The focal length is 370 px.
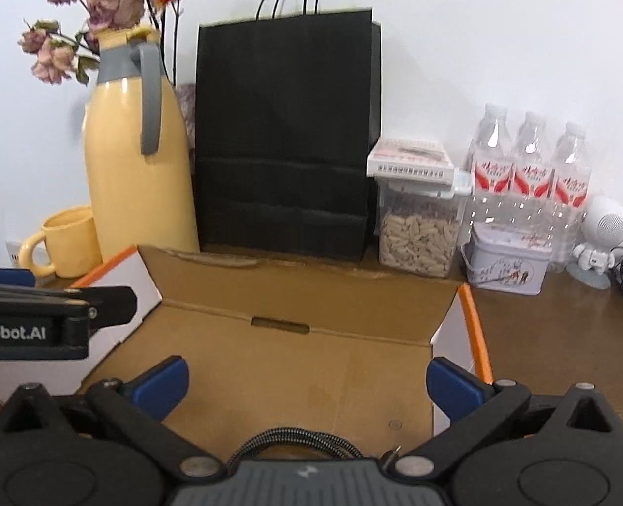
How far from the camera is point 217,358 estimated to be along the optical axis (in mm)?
309

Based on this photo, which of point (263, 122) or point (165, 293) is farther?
point (263, 122)

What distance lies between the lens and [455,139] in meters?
0.497

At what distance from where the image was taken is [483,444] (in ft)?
0.205

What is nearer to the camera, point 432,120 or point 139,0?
point 139,0

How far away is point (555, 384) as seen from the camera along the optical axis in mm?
268

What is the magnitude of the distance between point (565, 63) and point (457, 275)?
0.370 metres

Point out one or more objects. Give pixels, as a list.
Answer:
- coiled braided cable (293, 439)

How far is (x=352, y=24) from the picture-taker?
36.6 centimetres

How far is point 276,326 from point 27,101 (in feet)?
3.126

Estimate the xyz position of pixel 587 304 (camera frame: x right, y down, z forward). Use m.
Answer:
(0.376, 0.064, 0.390)

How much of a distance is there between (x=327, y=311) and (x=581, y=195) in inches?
15.77

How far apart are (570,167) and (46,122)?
43.44 inches

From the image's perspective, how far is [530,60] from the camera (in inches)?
16.07

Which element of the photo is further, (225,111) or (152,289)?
(225,111)

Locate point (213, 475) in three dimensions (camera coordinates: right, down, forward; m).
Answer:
(-0.016, 0.037, 0.051)

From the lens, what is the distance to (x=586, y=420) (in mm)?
65

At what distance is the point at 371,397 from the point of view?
269 millimetres
